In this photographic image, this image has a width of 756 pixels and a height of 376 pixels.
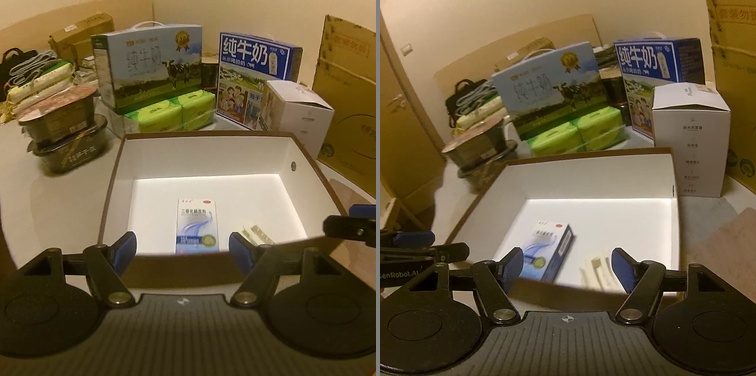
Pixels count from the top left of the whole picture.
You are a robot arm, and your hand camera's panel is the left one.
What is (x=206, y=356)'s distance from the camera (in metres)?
0.039

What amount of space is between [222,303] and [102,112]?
0.603 metres

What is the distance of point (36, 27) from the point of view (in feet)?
2.678

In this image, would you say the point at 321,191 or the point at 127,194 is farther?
the point at 127,194

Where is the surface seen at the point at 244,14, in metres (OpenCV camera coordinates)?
(0.354, -1.045, 0.957)

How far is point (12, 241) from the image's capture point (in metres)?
0.336

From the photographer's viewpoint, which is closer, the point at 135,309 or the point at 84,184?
the point at 135,309

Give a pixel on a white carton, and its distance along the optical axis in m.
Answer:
[301, 115], 0.387 m

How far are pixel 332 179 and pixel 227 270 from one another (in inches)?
16.50

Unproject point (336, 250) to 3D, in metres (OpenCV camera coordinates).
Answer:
(0.294, 0.124, 0.340)

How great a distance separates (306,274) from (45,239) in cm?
43.3

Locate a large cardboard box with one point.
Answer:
(371, 110)

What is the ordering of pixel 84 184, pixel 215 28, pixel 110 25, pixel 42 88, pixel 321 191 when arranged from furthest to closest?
pixel 215 28 → pixel 110 25 → pixel 42 88 → pixel 84 184 → pixel 321 191

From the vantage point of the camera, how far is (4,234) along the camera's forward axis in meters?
0.349

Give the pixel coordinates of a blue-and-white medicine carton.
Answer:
[197, 225]

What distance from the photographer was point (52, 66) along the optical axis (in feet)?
2.417

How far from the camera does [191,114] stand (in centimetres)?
56.0

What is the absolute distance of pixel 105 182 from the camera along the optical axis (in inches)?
18.29

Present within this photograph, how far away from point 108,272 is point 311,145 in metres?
0.502

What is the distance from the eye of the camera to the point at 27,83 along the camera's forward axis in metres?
0.684
